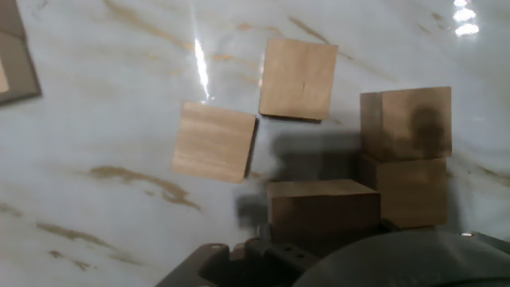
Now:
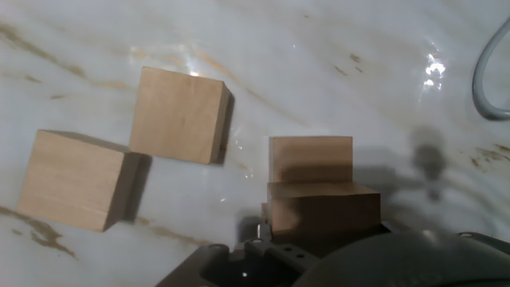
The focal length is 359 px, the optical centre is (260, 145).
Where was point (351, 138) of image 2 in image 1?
[449, 88]
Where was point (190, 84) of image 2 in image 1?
[309, 50]
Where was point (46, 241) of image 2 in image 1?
[175, 199]
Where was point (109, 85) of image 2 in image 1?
[219, 58]
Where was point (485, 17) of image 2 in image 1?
out of view
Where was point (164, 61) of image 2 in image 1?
[265, 32]
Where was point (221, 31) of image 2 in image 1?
[315, 0]
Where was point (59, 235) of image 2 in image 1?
[186, 193]
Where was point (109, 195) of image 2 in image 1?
[246, 152]
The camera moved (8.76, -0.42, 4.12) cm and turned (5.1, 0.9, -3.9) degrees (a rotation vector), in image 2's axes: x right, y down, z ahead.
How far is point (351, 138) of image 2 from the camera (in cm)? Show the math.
Same point in image 1: (449, 88)
Lens distortion: small
Without the rotation = (449, 88) rotated by (-5.1, -0.9, 3.9) degrees = (443, 133)
Shift in x = 443 - 351 = 92 px
Pixels from centre = 443 - 260 = 183 px
Depth = (focal length * move right - pixels from centre * move ahead) / shift = (359 * 8.76 - 183 * 4.12) / 92 = (3144.84 - 753.96) / 92 = 2390.88 / 92 = 26.0 cm
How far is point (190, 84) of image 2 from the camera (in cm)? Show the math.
Same point in image 1: (309, 50)
Lens distortion: small
Without the rotation = (309, 50) rotated by (-5.1, -0.9, 3.9) degrees = (308, 87)
Shift in x = 308 - 190 = 118 px
Pixels from centre = 308 - 260 = 48 px
Depth = (focal length * move right - pixels from centre * move ahead) / shift = (359 * 8.76 - 48 * 4.12) / 118 = (3144.84 - 197.76) / 118 = 2947.08 / 118 = 25.0 cm
